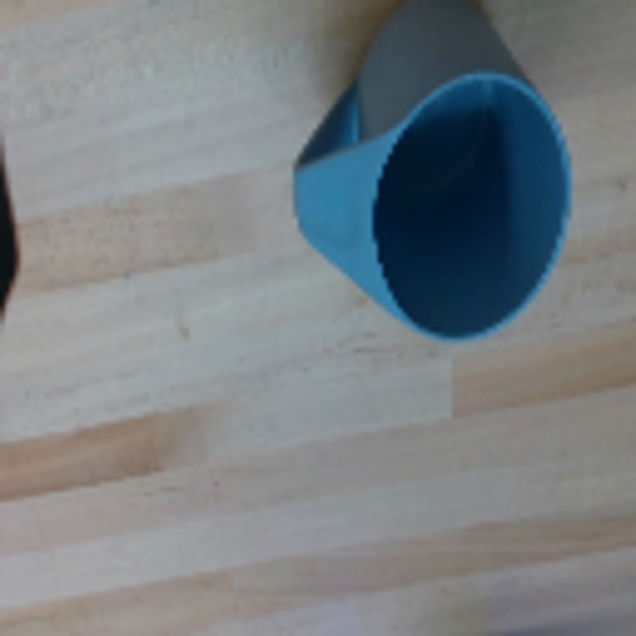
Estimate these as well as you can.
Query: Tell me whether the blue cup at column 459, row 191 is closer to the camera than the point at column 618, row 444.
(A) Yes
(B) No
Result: A
